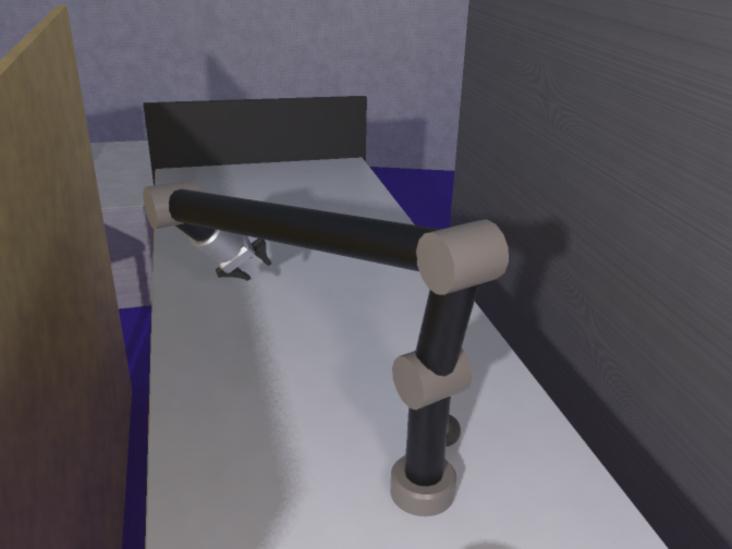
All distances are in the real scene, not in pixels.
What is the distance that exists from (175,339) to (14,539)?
0.387 metres

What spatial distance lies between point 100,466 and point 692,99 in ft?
4.360

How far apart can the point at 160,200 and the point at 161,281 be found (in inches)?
15.57

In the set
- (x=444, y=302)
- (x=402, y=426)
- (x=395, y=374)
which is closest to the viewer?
(x=444, y=302)

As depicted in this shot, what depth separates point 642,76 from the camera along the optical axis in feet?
3.925

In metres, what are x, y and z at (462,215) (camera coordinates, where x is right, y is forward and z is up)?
(0.293, 2.081, 0.180)

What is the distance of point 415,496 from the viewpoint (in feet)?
2.610

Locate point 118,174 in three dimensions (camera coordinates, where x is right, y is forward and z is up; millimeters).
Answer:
(-960, 2707, 386)

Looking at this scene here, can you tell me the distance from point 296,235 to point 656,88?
0.741m

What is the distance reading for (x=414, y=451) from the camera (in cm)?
78.8

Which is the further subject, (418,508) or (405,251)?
(418,508)

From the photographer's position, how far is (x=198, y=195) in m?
0.917

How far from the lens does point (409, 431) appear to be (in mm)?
787

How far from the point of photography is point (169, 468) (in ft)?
2.871

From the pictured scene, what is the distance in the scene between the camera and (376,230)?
707mm

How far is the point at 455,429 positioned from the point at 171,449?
371mm

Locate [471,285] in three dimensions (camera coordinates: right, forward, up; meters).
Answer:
(0.100, 0.655, -0.011)

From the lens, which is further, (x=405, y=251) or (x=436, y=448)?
(x=436, y=448)

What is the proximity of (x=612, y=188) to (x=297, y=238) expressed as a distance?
776mm

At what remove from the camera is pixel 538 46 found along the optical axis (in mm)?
1536

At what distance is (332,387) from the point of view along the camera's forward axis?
102.9cm

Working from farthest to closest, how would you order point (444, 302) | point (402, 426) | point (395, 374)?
point (402, 426)
point (395, 374)
point (444, 302)

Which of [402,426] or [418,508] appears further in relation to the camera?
[402,426]
